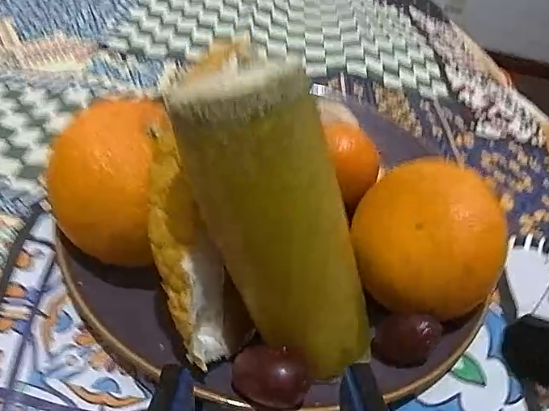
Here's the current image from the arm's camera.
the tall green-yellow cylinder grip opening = 4 cm
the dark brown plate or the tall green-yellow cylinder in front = The tall green-yellow cylinder
